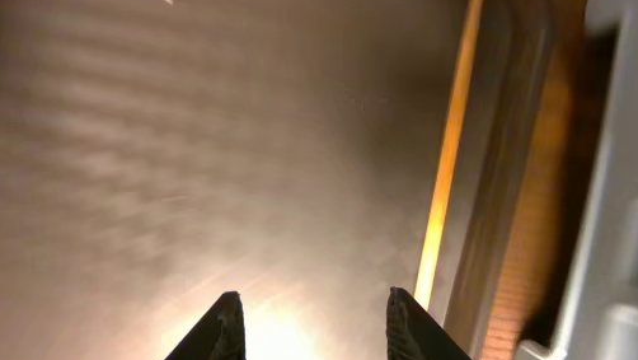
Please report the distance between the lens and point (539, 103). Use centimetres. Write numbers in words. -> twenty centimetres
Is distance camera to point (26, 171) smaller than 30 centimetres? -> yep
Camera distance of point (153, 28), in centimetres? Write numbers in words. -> twenty-one centimetres
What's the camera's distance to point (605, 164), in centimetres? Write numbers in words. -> sixteen centimetres
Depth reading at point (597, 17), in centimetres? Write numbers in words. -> eighteen centimetres
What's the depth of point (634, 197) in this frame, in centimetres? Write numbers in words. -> fourteen centimetres
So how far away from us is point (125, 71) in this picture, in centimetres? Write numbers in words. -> twenty-one centimetres
